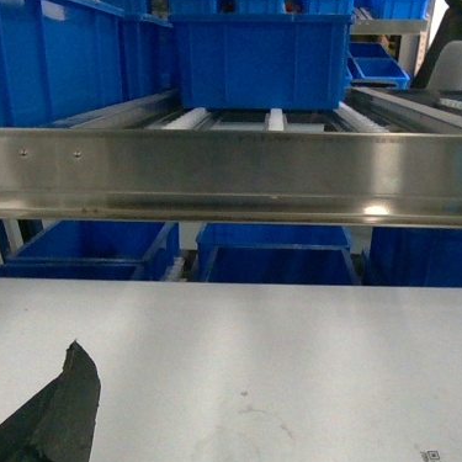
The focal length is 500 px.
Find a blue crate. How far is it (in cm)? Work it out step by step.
Position in the image: (275, 60)
Edge pixels: (179, 61), (345, 61)
Size in the image = 345 - 179 = 166 px
Physical size ≈ 31.0 cm
Depth = focal length * physical size / size in the image = 500 * 31.0 / 166 = 93.4 cm
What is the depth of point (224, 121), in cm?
96.7
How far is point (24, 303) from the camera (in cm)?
56.8
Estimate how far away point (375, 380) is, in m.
0.460
